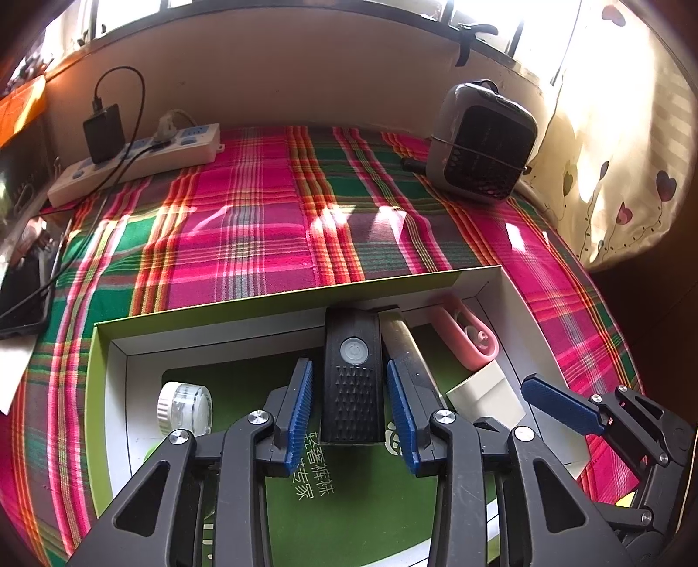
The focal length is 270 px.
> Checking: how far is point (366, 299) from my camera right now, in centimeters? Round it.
From the lens, point (366, 299) is about 14 centimeters away.
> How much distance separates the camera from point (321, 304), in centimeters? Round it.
The camera depth at point (321, 304) is 13 centimeters.
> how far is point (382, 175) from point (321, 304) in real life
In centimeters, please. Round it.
A straight line from point (321, 304) to point (382, 175) would be 21 centimeters long.
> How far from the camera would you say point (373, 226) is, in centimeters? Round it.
Point (373, 226) has a depth from the camera of 21 centimeters.
